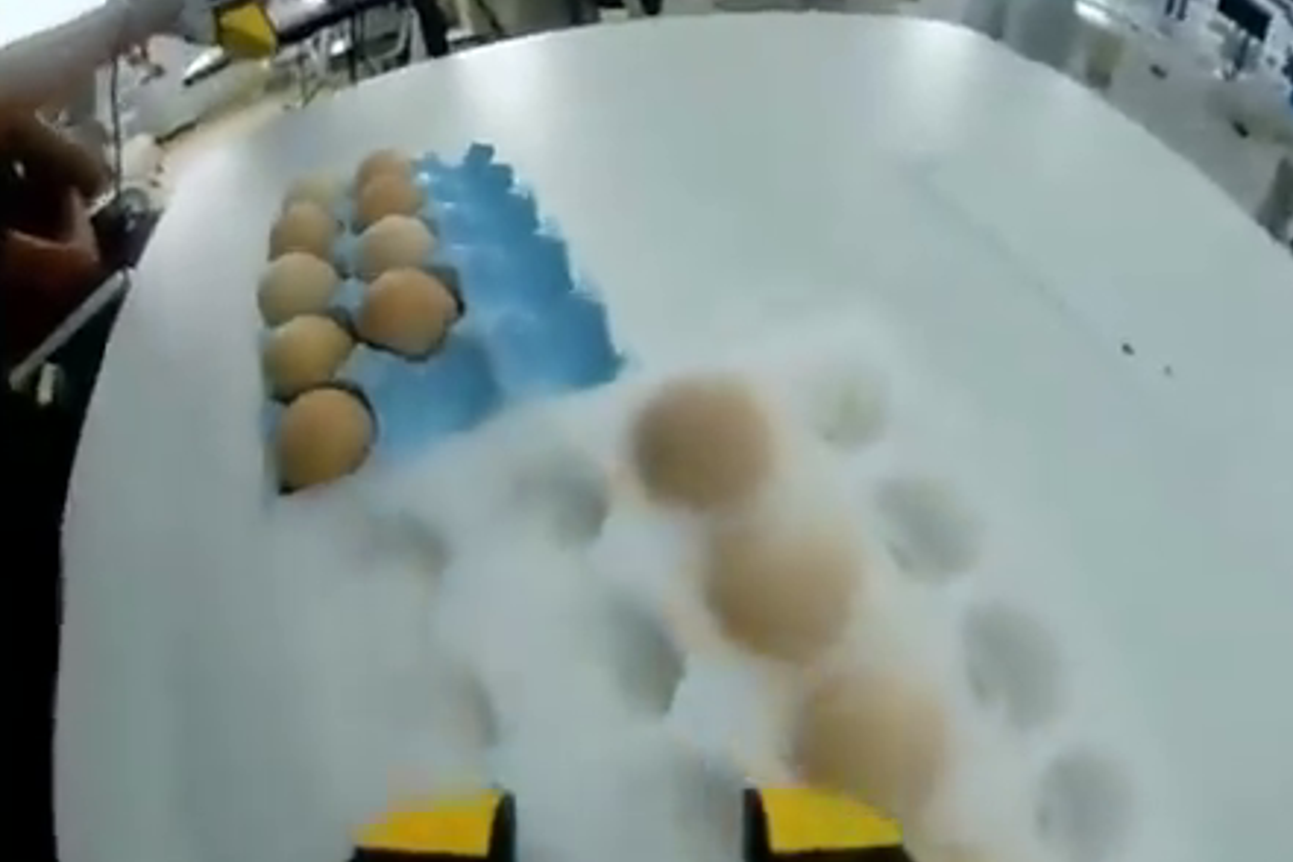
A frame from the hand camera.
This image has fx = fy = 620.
- Held up as a printed transparency and seen from its reverse side, which side of the brown egg at (306, 350) would the tan egg at (702, 426) be on, right or left?
- Left.
- A person stands across from the camera looking straight at it. To that person, is the brown egg at (306, 350) on the right or left side of the tan egg at (702, 426)?
- Right.
